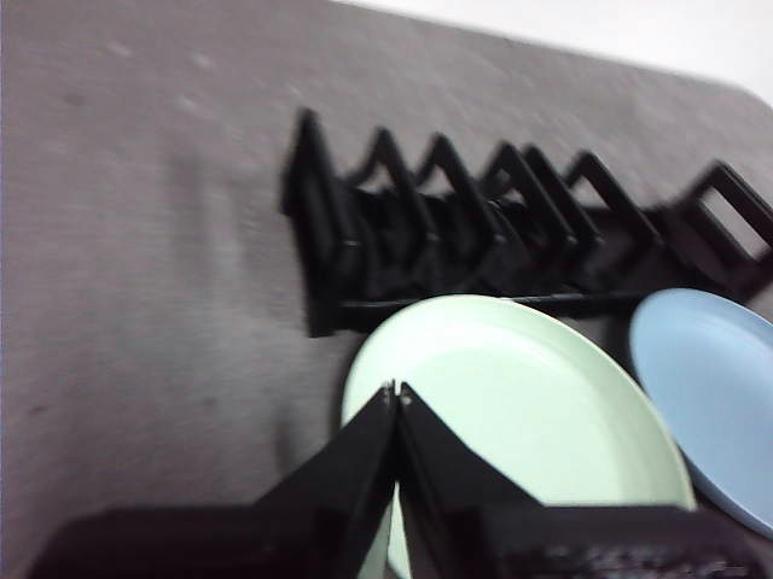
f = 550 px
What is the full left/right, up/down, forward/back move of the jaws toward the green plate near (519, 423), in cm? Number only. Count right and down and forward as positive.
(7.6, 12.2, 17.1)
